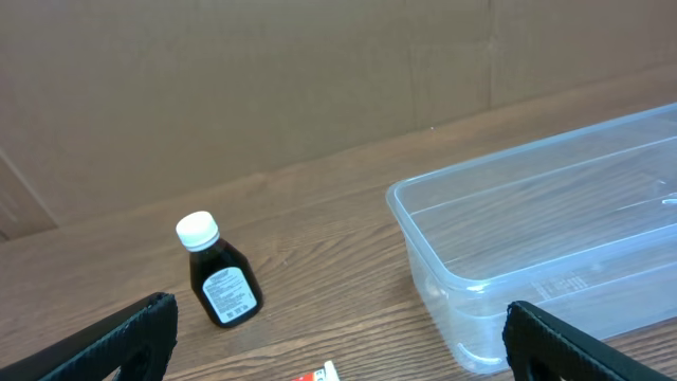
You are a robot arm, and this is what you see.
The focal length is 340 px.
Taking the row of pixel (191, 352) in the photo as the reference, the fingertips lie above it.
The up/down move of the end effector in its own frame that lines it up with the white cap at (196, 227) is 8 cm down.
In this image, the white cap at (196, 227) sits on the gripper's left.
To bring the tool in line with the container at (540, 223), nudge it right.
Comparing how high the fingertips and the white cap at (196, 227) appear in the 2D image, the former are lower.
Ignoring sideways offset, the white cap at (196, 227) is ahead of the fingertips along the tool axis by 16 cm.
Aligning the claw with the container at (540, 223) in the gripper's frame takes 20 cm right and 11 cm down.
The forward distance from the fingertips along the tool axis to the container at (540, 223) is 23 cm.
